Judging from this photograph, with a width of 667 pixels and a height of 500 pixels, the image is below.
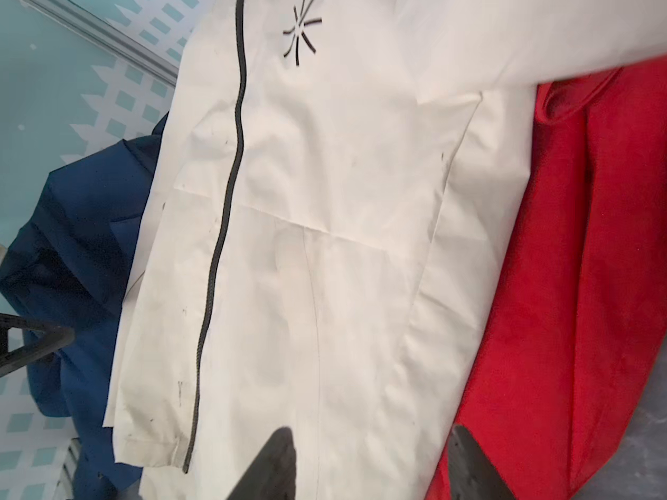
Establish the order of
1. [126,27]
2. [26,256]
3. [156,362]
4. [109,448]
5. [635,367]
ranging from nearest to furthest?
[635,367] → [156,362] → [109,448] → [26,256] → [126,27]

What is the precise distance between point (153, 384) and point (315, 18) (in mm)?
367

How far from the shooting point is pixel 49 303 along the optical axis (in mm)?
520

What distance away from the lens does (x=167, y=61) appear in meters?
0.826

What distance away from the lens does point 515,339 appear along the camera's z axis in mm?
166

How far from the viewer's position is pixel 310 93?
0.844 feet

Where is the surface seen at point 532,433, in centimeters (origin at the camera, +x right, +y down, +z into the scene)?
(9.2, 7.9, 15.3)

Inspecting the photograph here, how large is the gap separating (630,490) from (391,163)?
0.193 m

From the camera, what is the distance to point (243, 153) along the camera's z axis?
0.320 m

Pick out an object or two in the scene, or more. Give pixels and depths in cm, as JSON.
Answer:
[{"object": "jacket", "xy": [340, 194], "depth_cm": 22.6}]

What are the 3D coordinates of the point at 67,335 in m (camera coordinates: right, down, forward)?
(-0.288, 0.087, 0.425)

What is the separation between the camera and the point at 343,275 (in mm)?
218

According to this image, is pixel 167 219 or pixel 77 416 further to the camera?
pixel 77 416

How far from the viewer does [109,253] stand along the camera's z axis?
0.528 metres

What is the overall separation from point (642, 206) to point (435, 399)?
0.130 m

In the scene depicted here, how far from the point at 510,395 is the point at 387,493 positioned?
0.083 m

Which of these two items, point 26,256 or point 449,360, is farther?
point 26,256

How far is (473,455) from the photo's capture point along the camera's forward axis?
80 millimetres
